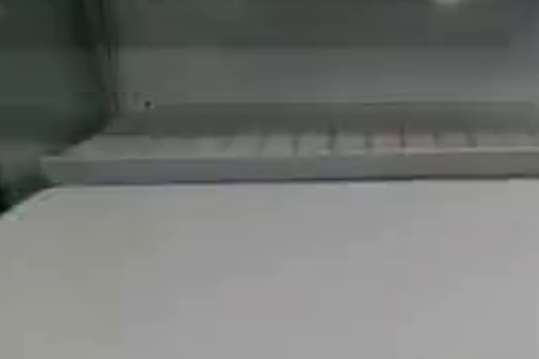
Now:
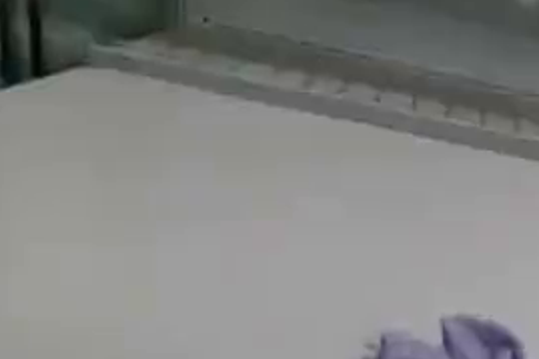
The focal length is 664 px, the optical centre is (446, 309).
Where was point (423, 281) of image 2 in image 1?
[417, 339]
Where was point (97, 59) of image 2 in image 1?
[50, 171]
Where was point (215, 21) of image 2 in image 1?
[156, 101]
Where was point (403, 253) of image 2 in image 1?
[392, 314]
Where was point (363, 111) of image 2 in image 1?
[320, 160]
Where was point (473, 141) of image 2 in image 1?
[433, 165]
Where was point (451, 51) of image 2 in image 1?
[392, 79]
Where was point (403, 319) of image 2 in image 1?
out of view
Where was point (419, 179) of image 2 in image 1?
[390, 229]
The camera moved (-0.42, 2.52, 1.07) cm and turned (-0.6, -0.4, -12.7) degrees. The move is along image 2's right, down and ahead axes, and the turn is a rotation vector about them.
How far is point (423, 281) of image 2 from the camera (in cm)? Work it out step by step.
In image 1: (417, 339)
Lens distortion: small
Corrected for the turn = (417, 339) rotated by (0.6, 0.4, 12.7) degrees = (417, 325)
Parallax in y = 325 - 281 = 44 px
Pixels from centre = 325 - 309 = 16 px
Depth = (focal length × move down - pixels from centre × move ahead) / parallax = (664 × 2.52 - 16 × 1.07) / 44 = (1673.28 - 17.12) / 44 = 1656.16 / 44 = 37.6 cm
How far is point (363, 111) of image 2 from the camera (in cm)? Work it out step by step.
In image 1: (320, 160)
Lens distortion: small
Corrected for the turn = (320, 160) rotated by (0.6, 0.4, 12.7) degrees = (361, 129)
Parallax in y = 129 - 111 = 18 px
Pixels from centre = 129 - 309 = -180 px
Depth = (focal length × move down - pixels from centre × move ahead) / parallax = (664 × 2.52 - (-180) × 1.07) / 18 = (1673.28 - (-192.6)) / 18 = 1865.88 / 18 = 103.7 cm
